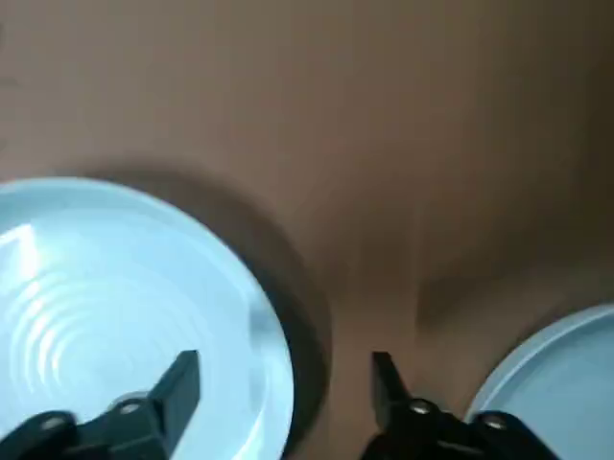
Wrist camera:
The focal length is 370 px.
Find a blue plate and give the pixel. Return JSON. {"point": [126, 307]}
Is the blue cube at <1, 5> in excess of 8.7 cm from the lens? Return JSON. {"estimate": null}
